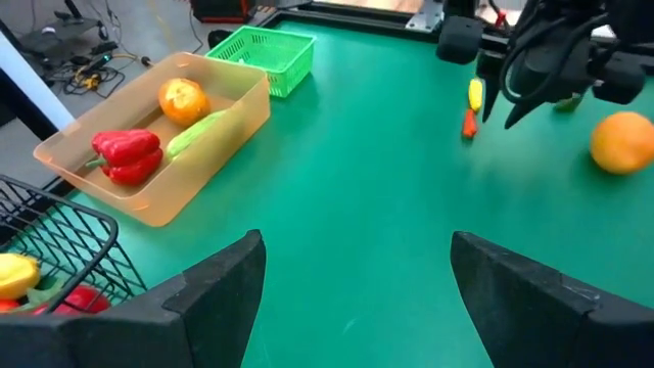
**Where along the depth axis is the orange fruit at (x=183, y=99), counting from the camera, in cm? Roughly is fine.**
46 cm

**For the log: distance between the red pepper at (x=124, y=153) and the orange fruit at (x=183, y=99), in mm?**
113 mm

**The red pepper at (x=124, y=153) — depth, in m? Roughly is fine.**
0.39 m

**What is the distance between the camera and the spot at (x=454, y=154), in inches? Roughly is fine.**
16 in

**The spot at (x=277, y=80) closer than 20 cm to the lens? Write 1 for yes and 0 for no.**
0

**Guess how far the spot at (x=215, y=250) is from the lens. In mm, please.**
359 mm

